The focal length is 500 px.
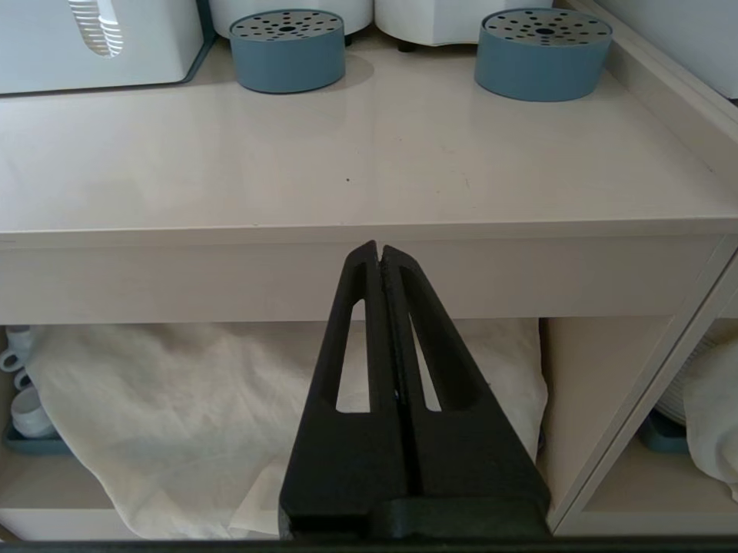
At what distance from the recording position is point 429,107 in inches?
18.58

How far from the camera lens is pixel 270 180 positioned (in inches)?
15.02

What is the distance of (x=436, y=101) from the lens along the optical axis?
48.0 cm

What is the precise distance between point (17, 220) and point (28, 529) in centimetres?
60.7

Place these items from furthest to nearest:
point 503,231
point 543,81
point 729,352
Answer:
point 729,352
point 543,81
point 503,231

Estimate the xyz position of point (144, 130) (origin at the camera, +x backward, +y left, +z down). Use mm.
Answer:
(-450, 207, -135)

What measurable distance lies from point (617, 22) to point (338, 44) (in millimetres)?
306

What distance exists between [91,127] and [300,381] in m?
0.360

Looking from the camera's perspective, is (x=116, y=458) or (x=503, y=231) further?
(x=116, y=458)

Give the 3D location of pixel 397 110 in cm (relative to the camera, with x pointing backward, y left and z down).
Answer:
(-47.0, -2.5, -15.5)

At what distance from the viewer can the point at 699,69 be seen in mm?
471

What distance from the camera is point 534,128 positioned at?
0.437 metres

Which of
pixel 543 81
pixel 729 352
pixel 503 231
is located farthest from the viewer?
pixel 729 352

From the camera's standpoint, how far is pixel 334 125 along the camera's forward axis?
44.8cm

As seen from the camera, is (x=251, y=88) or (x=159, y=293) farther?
(x=251, y=88)

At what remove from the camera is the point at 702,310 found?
1.363 feet

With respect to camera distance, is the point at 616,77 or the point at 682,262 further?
the point at 616,77

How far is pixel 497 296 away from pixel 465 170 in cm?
9.9

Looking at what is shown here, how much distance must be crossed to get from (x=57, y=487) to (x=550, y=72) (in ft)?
2.684

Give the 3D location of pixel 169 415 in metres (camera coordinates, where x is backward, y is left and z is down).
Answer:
(-0.653, 0.268, 0.186)

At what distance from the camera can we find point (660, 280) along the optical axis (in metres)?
0.388

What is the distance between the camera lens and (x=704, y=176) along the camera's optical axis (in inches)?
14.91

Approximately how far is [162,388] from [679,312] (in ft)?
1.910
